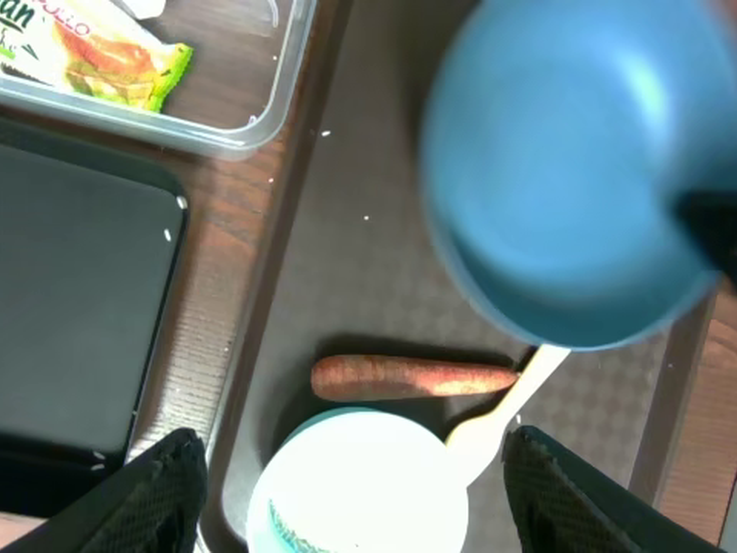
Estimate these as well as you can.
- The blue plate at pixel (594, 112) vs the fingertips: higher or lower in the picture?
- The blue plate at pixel (594, 112) is higher in the picture.
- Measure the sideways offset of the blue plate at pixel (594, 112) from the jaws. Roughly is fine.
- Something like 147 mm to the right.
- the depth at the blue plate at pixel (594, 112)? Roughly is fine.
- It's about 298 mm away.
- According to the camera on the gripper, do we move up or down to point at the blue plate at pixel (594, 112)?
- That's a move up.
